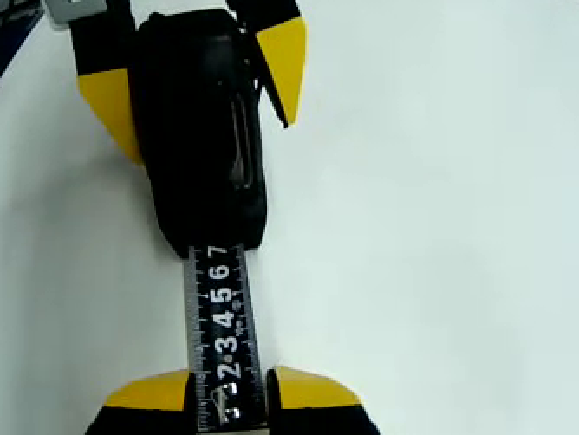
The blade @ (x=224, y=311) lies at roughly 5 in from the camera.
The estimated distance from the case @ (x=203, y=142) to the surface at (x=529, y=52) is 14 in.
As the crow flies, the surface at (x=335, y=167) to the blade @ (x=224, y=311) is 4 in.
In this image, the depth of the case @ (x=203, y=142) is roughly 5 in.
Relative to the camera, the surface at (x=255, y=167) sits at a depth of 5 in.
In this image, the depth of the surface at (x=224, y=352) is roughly 5 in.
